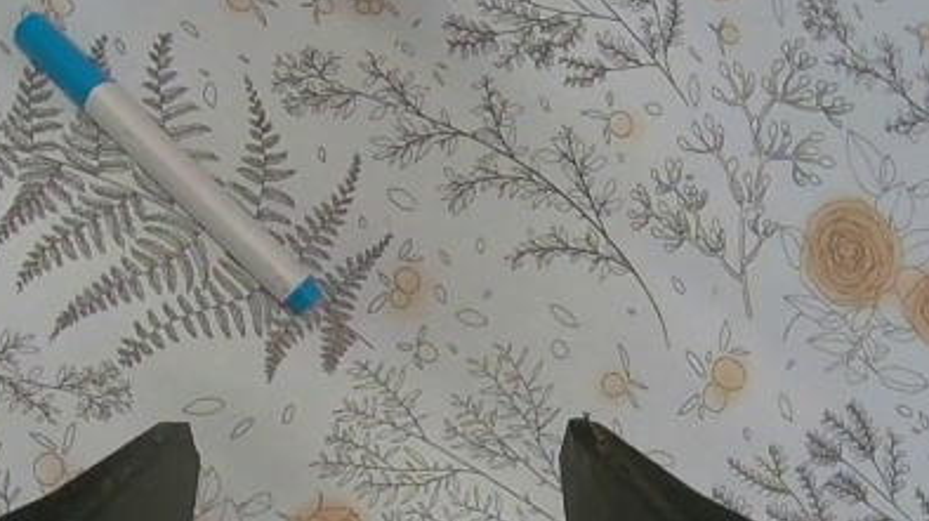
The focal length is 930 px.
Q1. In the left-right direction, how far is the pen at x=50, y=53 from the fingers?
A1. Left: 101 mm.

Q2. If the gripper moves 100 mm in the direction it points, is it still short of the pen at x=50, y=53, or not?
A2. Yep.

